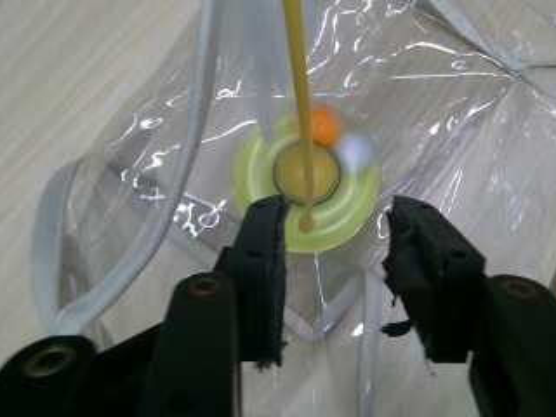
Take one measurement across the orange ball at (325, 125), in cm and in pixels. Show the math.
True span: about 2.5 cm
Edge pixels: (323, 106), (328, 146)
Apparent span = sqrt((328 - 323)^2 + (146 - 106)^2) = 40 px
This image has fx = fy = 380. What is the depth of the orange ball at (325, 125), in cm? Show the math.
Depth = focal length * true span / apparent span = 380 * 2.5 / 40 = 23.8 cm
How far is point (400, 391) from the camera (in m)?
0.26
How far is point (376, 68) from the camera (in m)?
0.27
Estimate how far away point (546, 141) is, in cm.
27.1
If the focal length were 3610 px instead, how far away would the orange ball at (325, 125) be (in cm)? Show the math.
Depth = focal length * true span / apparent span = 3610 * 2.5 / 40 = 225.6 cm
